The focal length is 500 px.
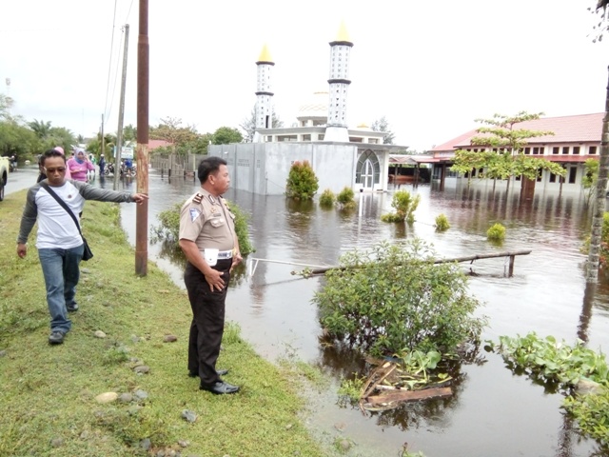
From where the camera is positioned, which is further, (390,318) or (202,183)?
(390,318)

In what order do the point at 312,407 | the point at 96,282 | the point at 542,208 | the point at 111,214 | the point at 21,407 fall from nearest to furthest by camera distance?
the point at 21,407, the point at 312,407, the point at 96,282, the point at 111,214, the point at 542,208

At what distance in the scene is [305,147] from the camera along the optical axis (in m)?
27.0

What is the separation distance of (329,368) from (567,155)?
121ft

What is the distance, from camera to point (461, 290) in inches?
217

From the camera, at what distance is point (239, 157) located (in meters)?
29.9

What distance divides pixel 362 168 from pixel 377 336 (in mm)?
26426

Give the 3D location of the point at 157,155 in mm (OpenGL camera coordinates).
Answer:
(-15748, 7797, -53812)

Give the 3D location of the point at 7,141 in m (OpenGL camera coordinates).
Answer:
(-24.05, 7.04, -40.62)

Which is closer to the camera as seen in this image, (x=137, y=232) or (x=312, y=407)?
(x=312, y=407)

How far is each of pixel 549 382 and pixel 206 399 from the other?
3.46m

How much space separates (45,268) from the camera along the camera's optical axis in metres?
4.35

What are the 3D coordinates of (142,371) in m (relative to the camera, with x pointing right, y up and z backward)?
(-1.34, -1.18, -4.15)

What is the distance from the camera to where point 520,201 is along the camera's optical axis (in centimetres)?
2905

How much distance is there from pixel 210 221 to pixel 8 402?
1853mm

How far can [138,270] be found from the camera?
293 inches

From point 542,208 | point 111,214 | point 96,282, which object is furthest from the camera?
point 542,208

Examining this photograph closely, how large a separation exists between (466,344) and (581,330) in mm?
1857

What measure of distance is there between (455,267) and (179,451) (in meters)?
3.77

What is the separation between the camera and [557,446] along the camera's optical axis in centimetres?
392

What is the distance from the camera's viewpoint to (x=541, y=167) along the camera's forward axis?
34.8 meters

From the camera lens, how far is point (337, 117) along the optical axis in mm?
29844

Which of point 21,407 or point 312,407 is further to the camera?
point 312,407
